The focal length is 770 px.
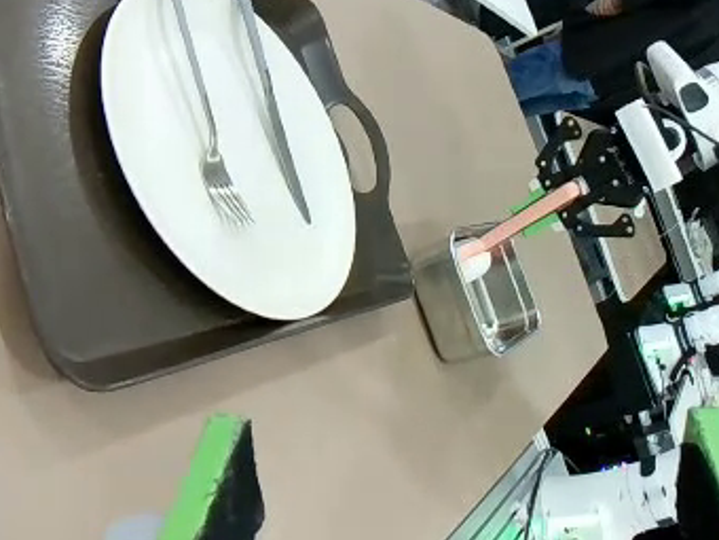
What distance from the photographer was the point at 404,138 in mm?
824

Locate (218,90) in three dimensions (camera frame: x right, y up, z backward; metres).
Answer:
(-0.101, 0.125, -0.528)

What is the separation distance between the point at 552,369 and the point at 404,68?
432 mm

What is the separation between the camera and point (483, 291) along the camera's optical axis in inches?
32.58

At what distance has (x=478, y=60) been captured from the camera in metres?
1.19

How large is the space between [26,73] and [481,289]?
540mm

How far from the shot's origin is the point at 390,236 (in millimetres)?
681

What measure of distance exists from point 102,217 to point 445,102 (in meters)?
0.64

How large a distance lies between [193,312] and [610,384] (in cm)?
188.3

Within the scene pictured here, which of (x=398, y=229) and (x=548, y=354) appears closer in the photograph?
(x=398, y=229)

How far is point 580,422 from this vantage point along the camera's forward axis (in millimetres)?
2138

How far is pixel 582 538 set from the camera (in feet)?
3.62

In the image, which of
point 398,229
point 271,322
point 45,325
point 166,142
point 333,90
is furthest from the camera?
point 398,229

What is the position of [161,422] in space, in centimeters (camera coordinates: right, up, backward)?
(-11.0, -8.4, -41.0)

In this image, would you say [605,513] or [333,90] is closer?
[333,90]

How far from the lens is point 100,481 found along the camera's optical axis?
36.2cm

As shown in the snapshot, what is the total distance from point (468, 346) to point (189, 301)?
1.036 feet

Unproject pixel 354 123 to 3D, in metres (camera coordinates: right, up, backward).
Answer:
(-0.006, 0.140, -0.731)

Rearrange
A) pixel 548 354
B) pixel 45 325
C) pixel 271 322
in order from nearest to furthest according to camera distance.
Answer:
pixel 45 325
pixel 271 322
pixel 548 354

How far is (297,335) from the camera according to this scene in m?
0.54

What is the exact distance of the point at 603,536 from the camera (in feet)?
3.58

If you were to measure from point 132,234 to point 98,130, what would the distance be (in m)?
0.07

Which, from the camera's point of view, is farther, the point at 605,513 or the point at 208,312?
the point at 605,513
